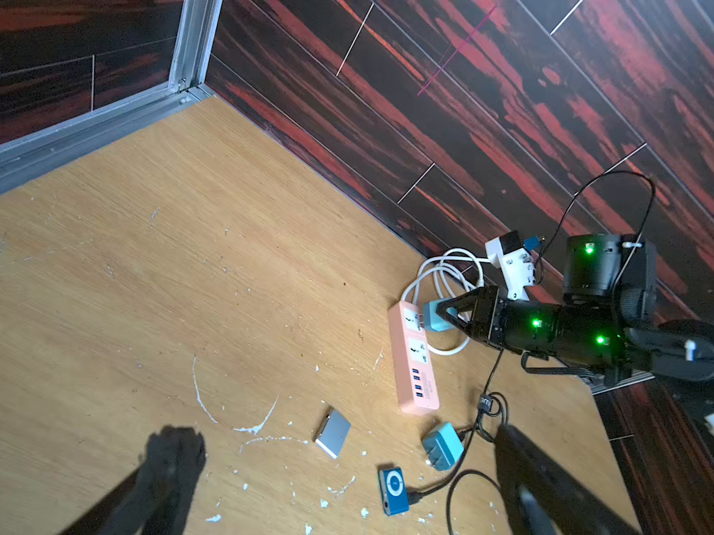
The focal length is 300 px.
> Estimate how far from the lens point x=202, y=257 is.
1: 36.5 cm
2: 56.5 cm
1
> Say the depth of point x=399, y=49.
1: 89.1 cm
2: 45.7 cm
2
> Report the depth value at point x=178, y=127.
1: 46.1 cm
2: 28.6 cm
1
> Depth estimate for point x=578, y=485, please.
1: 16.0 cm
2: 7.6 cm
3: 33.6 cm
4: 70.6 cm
2
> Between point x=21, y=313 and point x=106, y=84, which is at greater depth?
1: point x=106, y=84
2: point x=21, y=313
1
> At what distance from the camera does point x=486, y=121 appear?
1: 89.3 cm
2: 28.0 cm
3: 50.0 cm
3
